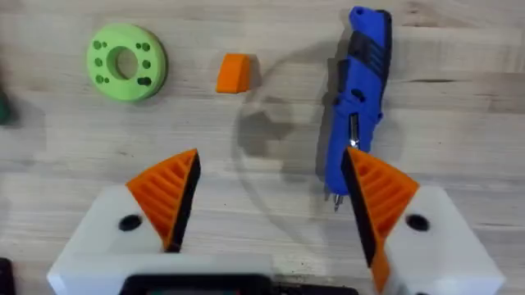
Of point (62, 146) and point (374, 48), point (374, 48) is higher.
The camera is 14.3 inches above the work surface.
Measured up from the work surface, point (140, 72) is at 0.8 inches.
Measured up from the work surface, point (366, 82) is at 1.5 inches.
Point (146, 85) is 0.8 inches above the work surface.
